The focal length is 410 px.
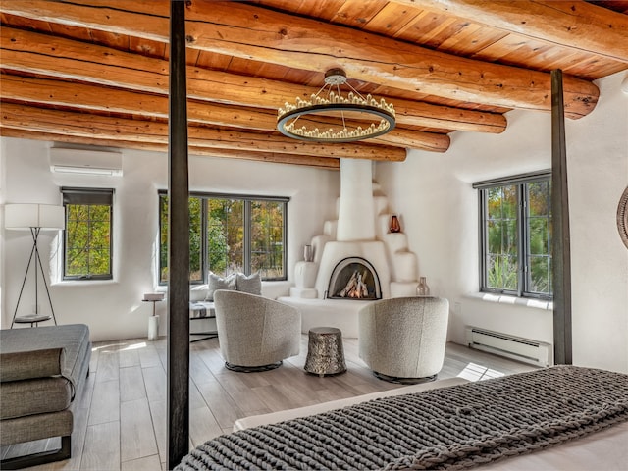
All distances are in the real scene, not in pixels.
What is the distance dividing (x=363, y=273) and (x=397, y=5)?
3965mm

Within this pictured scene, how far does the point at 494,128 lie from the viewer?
429 cm

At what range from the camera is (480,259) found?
4.95m

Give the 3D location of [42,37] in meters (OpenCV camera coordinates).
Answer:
(-1.79, -1.30, 2.67)

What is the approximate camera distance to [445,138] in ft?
16.5

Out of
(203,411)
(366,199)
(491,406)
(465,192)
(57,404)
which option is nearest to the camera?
(491,406)

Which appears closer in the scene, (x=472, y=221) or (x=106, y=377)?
(x=106, y=377)

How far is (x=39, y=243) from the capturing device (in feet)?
16.2

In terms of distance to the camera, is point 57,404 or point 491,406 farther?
point 57,404

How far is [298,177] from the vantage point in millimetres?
6500

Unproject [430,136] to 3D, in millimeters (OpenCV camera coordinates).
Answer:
(1411, -1196, 4918)

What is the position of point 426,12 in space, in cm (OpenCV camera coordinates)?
(67, -134, 244)

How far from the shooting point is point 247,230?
630cm

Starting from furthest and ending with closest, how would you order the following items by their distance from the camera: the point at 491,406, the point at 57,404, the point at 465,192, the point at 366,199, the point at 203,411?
the point at 366,199 > the point at 465,192 > the point at 203,411 > the point at 57,404 > the point at 491,406

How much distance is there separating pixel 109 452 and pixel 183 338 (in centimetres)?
131

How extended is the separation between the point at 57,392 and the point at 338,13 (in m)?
2.72

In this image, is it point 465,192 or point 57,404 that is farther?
point 465,192

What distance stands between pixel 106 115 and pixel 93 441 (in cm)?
329

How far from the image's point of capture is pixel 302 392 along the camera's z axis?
332 centimetres

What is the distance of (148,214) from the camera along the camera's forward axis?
5.49 meters

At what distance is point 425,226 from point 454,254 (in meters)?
0.64

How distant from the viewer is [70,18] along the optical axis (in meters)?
2.18

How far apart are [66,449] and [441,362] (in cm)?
285
